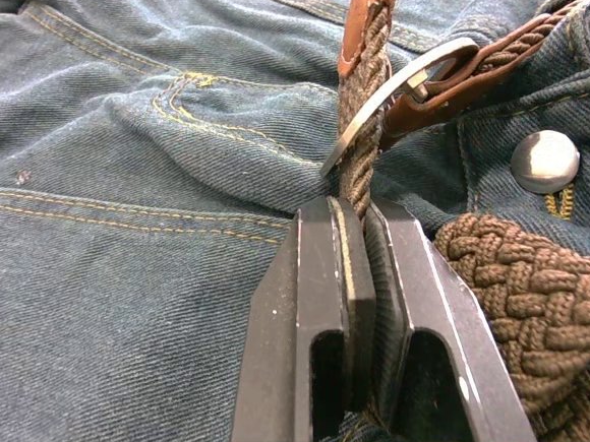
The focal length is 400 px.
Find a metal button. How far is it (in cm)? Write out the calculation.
Pixel: (545, 160)
Opposite edges: (521, 186), (569, 138)
Size in pixels = √((569 - 521)² + (186 - 138)²) = 68 px
Real size ≈ 1.5 cm
Distance = focal length × real size / size in pixels = 400 × 1.5 / 68 = 8.8 cm
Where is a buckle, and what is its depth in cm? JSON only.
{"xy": [393, 87], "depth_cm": 8.7}
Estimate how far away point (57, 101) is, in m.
0.17
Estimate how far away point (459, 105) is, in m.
0.10
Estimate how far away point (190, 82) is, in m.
0.17
